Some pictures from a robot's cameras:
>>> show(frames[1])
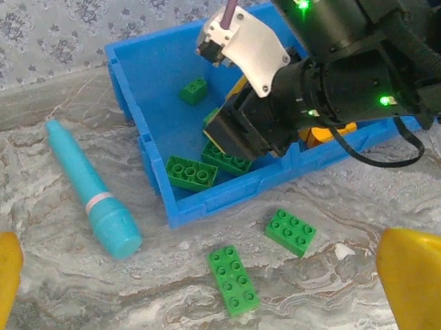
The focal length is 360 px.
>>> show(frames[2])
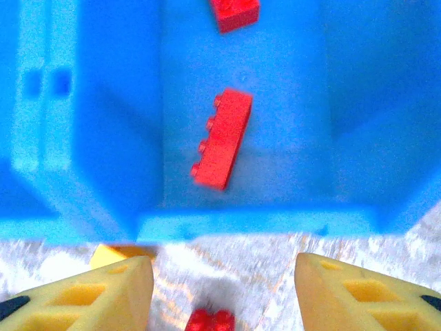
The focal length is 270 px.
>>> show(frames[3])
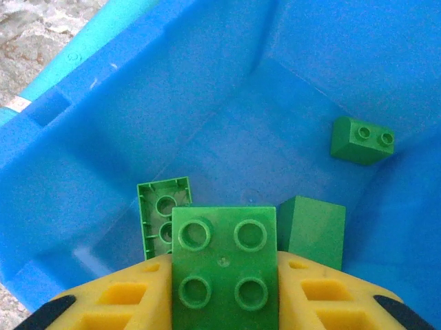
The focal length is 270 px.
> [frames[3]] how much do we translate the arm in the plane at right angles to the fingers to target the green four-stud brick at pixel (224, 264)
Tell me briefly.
Approximately 0 mm left and 12 mm up.
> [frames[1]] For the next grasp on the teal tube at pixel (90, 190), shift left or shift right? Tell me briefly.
left
